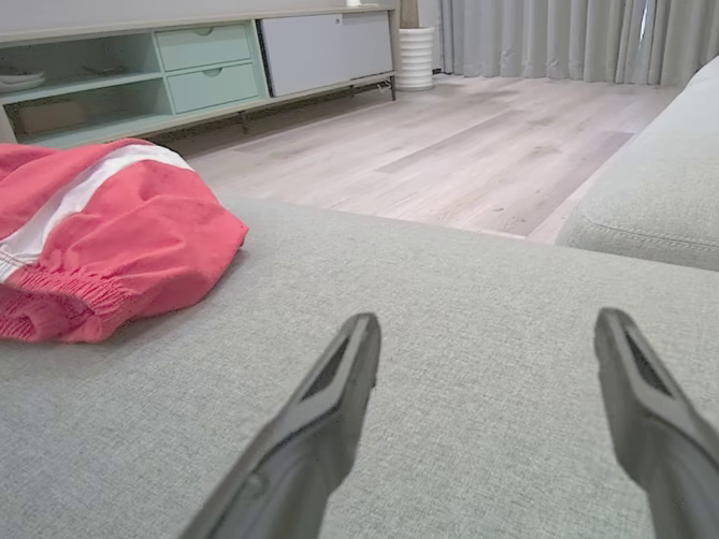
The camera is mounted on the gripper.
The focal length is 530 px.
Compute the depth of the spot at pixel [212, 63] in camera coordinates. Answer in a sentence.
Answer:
That's 225.4 centimeters.
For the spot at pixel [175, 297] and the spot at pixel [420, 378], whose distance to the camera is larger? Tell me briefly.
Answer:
The spot at pixel [175, 297].
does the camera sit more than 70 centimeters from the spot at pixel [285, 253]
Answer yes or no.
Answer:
no
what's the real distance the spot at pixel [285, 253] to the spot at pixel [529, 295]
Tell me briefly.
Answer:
Around 20.6 centimeters, point to point.
